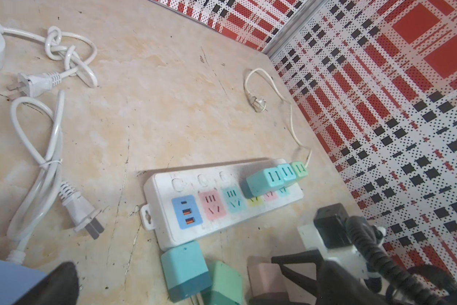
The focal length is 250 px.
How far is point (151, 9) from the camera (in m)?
0.56
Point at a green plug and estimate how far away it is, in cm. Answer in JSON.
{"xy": [223, 298], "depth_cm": 25.5}
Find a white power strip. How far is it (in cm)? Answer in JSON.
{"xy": [201, 201], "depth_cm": 30.4}
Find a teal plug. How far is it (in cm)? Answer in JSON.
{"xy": [186, 274], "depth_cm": 24.7}
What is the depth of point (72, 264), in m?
0.09
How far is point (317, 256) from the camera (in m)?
0.32
